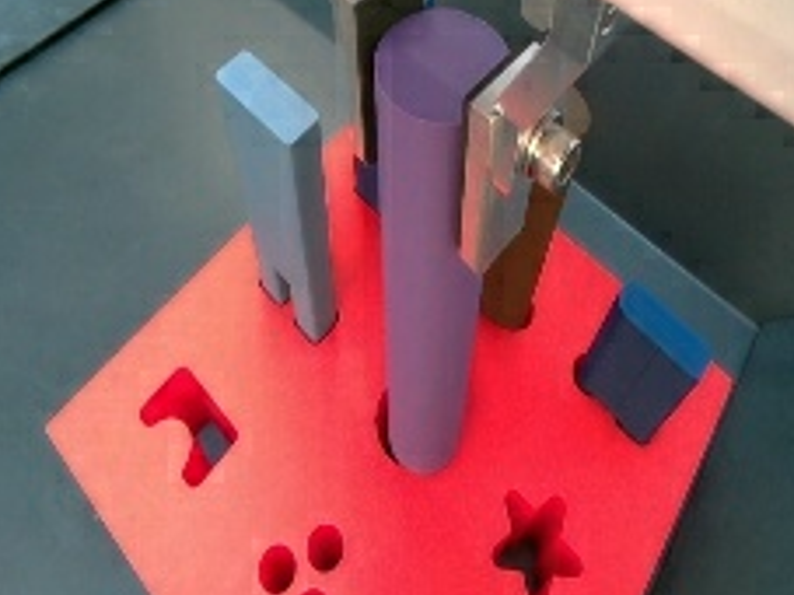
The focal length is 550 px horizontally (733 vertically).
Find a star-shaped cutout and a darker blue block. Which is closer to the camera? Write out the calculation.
Star-shaped cutout: pixel (536, 547), depth: about 26.9 cm
Darker blue block: pixel (641, 358), depth: about 22.4 cm
Depths: 22.4 < 26.9
Closer to the camera: darker blue block
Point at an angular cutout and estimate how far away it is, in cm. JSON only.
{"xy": [183, 397], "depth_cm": 26.7}
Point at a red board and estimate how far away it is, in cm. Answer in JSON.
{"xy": [403, 575], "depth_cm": 22.2}
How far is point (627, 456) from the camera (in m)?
0.248
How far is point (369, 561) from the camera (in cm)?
22.4
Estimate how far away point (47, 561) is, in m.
0.264
